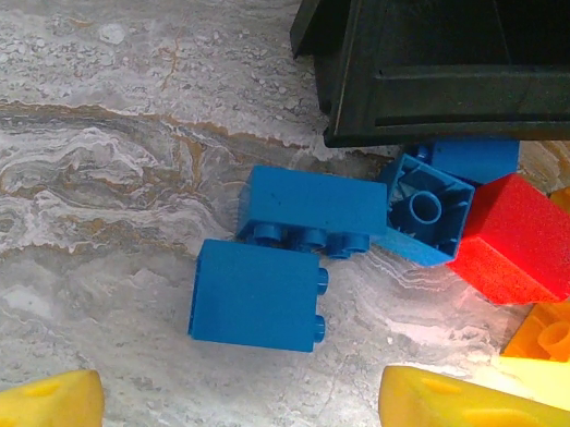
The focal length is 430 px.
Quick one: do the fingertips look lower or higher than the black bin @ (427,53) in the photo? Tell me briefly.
The fingertips are lower in the photo.
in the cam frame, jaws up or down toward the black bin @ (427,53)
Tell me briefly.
Direction: up.
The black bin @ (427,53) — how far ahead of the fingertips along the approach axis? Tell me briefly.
Looks like 15 centimeters.
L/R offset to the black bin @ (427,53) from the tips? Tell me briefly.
Something like 9 centimeters right.
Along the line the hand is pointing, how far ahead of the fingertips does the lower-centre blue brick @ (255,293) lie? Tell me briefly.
Roughly 4 centimeters ahead of the tips.
